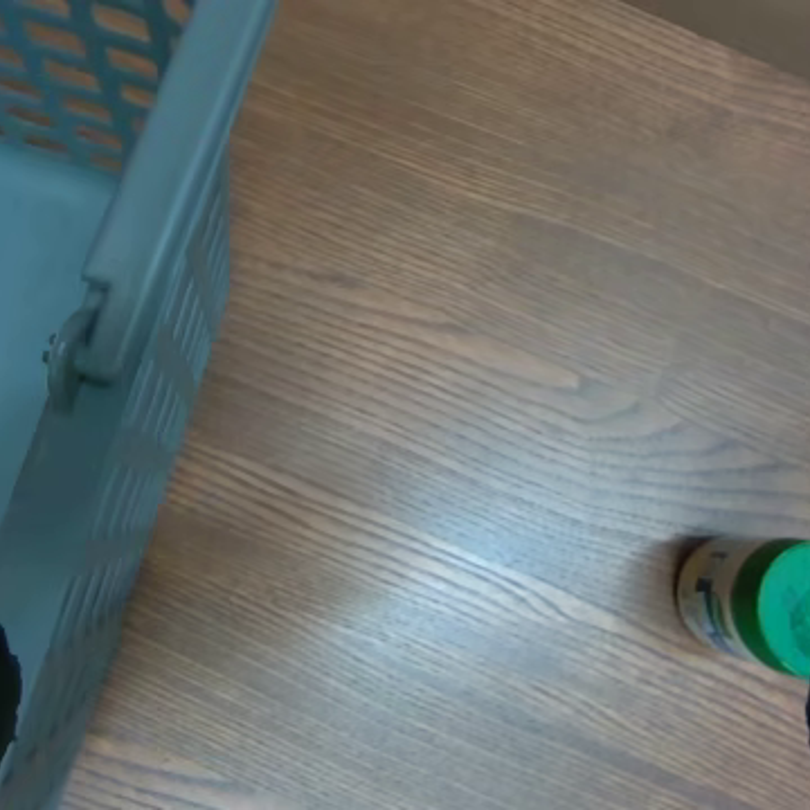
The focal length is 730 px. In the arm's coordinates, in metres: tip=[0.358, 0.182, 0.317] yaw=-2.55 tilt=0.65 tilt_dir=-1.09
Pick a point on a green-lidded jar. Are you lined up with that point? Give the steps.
Green-lidded jar: at (766, 588)
Spot straight below the gripper: (324, 571)
Offset right in the image ≈ 0.173 m
Offset up in the image ≈ -0.001 m
Image right, in the arm's axes = (cos(yaw), sin(yaw)) = (cos(-2.55), sin(-2.55)) = (-0.830, -0.558)
Image up, in the arm's axes = (-sin(yaw), cos(yaw)) = (0.558, -0.830)
Move = offset right × image right + offset up × image up = 0.173 × (-0.830, -0.558) + (-0.001) × (0.558, -0.830) = (-0.144, -0.096) m
Target = tip + move = (0.358, 0.182) + (-0.144, -0.096) = (0.214, 0.086) m
Distance to move = √((-0.144)² + (-0.096)²) = 0.173 m
Lined up (within 0.02 m)? 0.173 ≥ 0.02, so no
